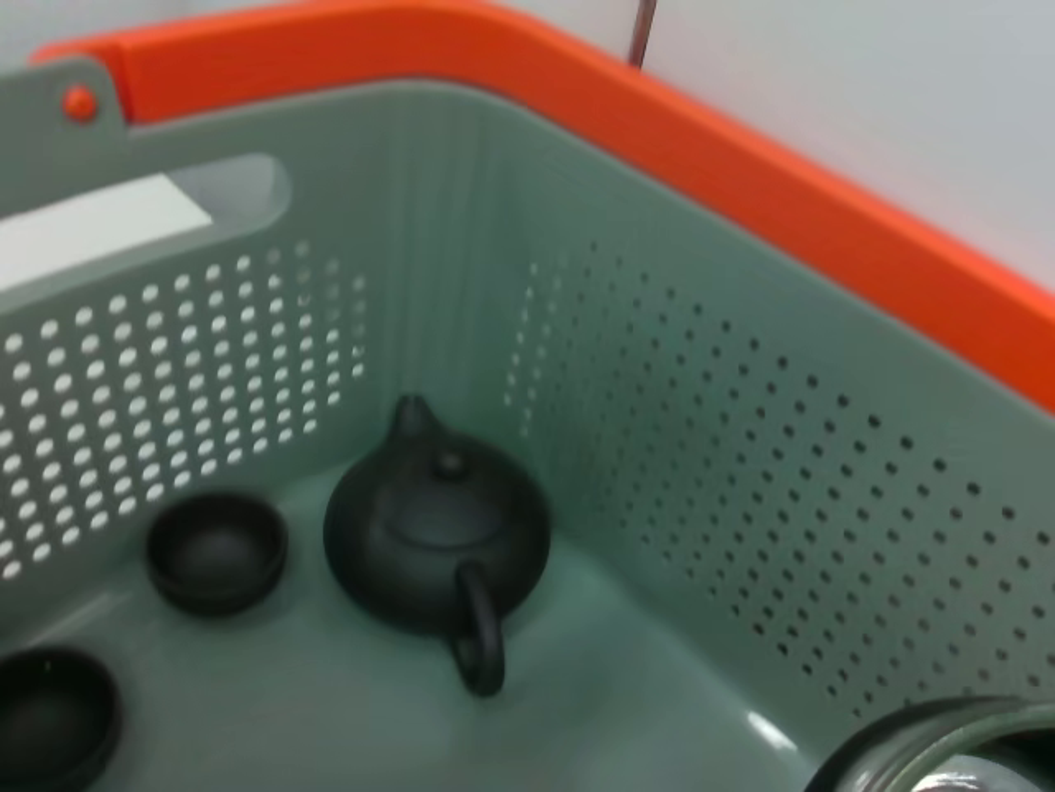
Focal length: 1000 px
distance camera the black teapot
[mm]
Approximately 346 mm.
Would you mind estimating how wide the black teapot is, in mm?
Approximately 81 mm.
